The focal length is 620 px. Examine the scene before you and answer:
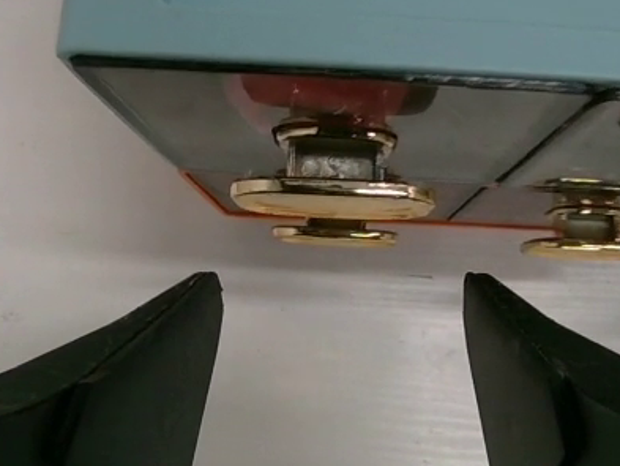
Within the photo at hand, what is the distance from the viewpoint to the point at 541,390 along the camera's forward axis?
0.083 m

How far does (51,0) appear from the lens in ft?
0.822

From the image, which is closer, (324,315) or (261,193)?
(261,193)

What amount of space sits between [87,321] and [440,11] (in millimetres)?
185

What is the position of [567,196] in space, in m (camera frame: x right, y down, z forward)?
(0.070, -0.010, 0.162)

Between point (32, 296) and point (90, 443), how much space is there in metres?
0.165

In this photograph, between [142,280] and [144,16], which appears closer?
[144,16]

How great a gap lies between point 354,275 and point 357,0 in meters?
0.148

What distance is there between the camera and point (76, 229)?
23.7 cm

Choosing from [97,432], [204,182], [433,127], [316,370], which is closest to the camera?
[97,432]

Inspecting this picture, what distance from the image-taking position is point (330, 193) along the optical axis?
110 millimetres

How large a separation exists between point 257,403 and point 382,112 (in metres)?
0.148

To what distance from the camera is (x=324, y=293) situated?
22.9 centimetres

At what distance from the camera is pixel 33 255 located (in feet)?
0.774

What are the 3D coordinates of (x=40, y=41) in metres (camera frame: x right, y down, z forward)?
(-0.105, -0.075, 0.248)

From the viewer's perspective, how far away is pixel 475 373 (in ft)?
0.438

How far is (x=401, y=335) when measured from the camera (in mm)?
226

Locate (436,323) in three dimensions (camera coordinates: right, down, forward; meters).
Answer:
(0.047, 0.033, 0.226)

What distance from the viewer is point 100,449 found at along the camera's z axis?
0.088 meters

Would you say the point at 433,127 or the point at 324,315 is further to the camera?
the point at 324,315

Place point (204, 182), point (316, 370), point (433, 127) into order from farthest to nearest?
1. point (316, 370)
2. point (204, 182)
3. point (433, 127)

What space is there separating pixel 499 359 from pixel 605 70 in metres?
0.052

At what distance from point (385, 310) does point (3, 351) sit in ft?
0.454
